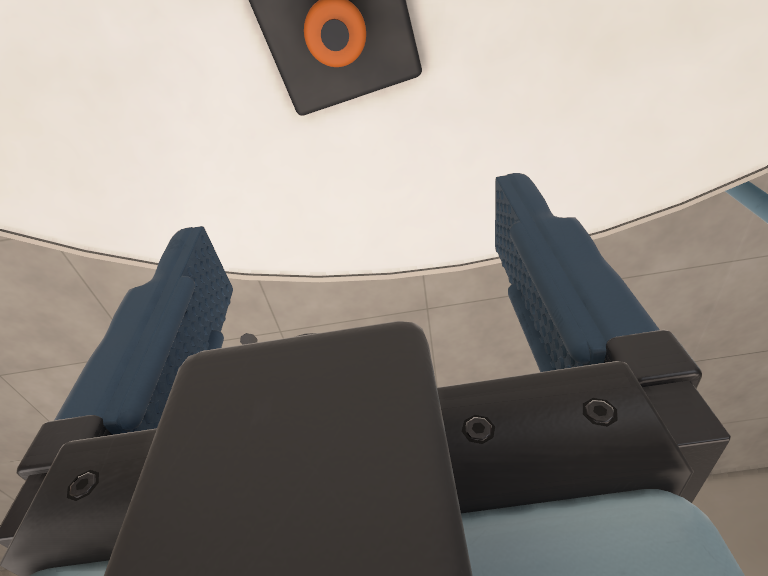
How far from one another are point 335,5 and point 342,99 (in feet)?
0.229

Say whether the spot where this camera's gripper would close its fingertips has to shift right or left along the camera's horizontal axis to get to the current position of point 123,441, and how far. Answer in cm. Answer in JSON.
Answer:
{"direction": "left", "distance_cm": 3.3}

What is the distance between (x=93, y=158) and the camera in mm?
372

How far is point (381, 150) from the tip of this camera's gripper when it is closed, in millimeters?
246

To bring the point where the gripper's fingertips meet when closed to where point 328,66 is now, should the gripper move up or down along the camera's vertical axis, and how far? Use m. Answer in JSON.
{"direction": "up", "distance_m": 0.141}

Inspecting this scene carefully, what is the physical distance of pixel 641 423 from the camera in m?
0.065

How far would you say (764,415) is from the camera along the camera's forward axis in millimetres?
2088

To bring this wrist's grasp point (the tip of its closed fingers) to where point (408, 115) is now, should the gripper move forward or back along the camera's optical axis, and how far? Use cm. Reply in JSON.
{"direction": "forward", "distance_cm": 20.9}

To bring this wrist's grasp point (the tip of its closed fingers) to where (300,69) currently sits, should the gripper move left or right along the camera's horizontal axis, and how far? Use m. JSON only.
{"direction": "left", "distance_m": 0.050}

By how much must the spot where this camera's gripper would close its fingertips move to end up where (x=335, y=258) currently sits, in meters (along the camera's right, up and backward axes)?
(-0.038, 0.011, -0.294)

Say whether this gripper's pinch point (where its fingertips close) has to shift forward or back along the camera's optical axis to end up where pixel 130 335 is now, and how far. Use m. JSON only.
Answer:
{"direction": "back", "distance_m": 0.046}

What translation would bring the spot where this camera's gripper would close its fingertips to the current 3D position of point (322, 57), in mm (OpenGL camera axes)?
(-31, 133, -145)

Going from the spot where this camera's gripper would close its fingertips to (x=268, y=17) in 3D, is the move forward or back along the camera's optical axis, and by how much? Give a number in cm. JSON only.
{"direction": "forward", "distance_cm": 15.1}

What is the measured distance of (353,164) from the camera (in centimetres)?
39.0

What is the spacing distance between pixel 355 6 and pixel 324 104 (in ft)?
0.242

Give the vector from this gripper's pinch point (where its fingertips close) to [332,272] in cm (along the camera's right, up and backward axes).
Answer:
(-4.2, -0.2, -31.0)

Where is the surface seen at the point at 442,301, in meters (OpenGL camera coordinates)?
(0.192, -0.044, -1.513)

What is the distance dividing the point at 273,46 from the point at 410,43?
95 millimetres

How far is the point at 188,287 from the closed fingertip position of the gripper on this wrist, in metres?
0.056

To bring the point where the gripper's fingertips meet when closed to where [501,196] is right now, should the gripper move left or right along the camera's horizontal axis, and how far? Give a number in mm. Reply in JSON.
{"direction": "right", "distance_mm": 45}
